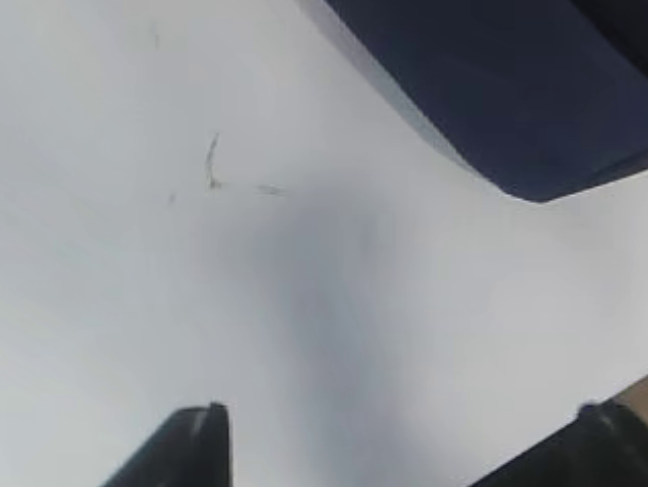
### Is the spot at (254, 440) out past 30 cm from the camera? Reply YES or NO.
YES

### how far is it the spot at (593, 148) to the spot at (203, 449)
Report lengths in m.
0.222 m

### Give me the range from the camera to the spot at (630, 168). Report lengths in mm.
301 mm

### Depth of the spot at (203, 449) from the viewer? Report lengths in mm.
105 mm

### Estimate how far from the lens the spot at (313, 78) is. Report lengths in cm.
39.4 cm

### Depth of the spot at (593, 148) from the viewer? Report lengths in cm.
30.0 cm

